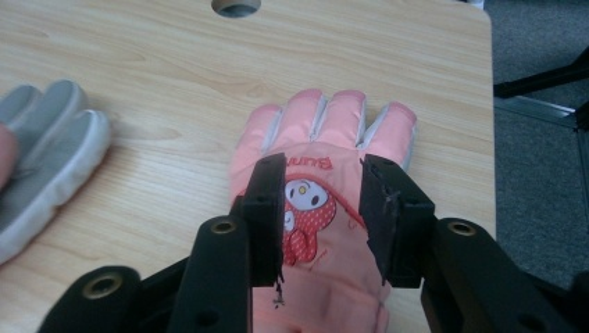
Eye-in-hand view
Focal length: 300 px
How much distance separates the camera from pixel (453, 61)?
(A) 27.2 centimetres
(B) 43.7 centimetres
A

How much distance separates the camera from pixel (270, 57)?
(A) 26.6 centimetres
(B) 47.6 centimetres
A

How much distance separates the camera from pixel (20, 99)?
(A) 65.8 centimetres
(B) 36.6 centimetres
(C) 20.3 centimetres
C

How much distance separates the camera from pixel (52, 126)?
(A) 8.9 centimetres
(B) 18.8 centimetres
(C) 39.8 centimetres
B

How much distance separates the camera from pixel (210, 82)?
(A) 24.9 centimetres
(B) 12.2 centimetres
A

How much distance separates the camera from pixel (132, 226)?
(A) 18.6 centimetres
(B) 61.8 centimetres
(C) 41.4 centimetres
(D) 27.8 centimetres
A

